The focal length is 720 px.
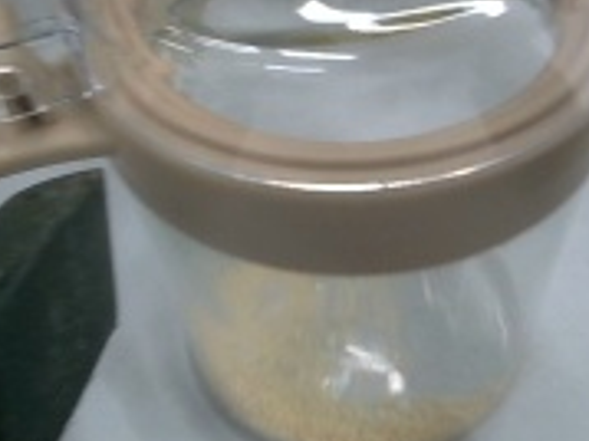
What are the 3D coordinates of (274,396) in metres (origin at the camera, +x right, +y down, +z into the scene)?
(-0.004, 0.039, 0.161)

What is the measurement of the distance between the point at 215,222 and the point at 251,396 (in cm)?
7.5

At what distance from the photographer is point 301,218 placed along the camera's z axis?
94 mm

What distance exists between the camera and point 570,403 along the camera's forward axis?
15.5 centimetres

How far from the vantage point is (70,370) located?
8.4 centimetres

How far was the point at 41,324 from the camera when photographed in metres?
0.076

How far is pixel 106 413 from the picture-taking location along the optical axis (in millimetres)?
164

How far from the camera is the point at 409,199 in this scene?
0.093 m

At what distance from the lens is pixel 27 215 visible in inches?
3.26

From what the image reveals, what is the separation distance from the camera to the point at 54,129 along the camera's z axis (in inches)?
4.42

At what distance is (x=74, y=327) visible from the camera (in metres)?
0.084

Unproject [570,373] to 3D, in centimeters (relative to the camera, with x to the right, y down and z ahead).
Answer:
(6.2, 3.4, 15.9)

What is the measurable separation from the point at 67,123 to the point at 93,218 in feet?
0.098

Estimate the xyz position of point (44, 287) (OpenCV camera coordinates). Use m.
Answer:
(-0.026, 0.007, 0.077)
